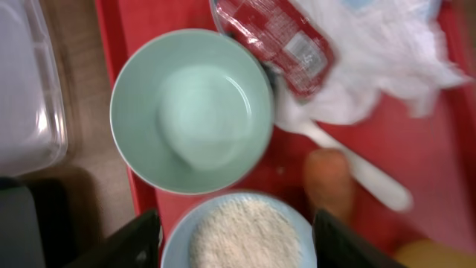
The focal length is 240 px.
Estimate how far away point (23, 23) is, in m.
0.22
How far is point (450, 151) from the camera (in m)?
0.21
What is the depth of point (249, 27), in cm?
17.4
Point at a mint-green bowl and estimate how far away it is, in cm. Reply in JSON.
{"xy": [192, 100], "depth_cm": 21.7}
